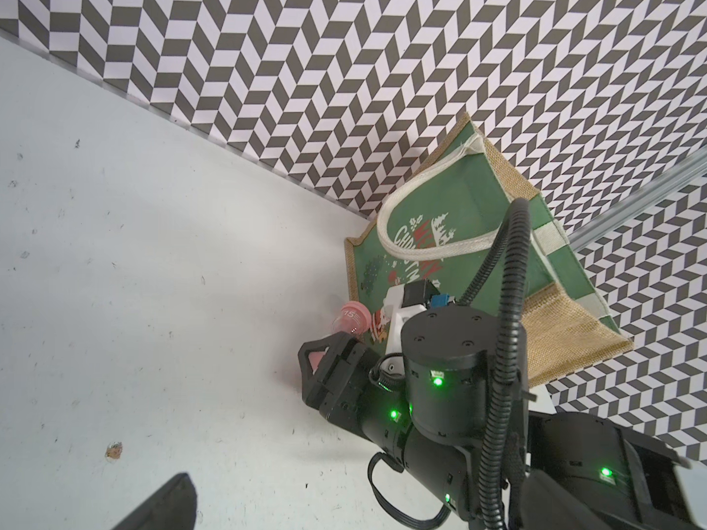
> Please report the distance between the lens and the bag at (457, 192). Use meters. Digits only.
0.367
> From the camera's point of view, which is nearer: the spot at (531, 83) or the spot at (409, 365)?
spot at (409, 365)
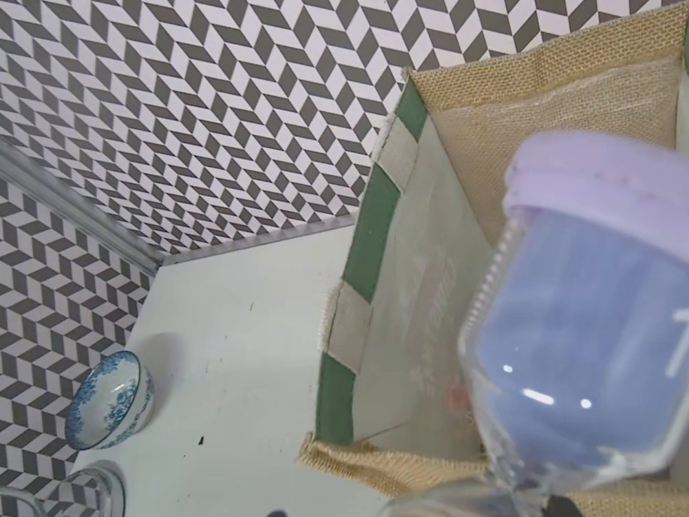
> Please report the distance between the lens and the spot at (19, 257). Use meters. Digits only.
0.660
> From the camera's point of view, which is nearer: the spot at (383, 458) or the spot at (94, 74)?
spot at (383, 458)
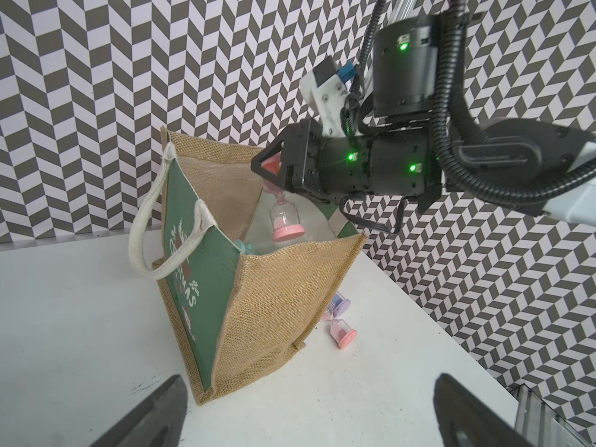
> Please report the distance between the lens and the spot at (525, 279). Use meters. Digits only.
0.547
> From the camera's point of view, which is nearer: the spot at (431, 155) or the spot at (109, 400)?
spot at (431, 155)
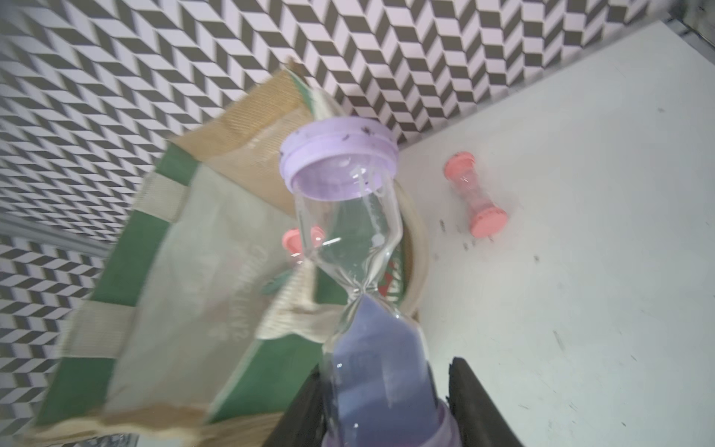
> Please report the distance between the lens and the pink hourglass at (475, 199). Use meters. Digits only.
0.309
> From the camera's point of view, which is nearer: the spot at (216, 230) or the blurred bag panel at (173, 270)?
blurred bag panel at (173, 270)
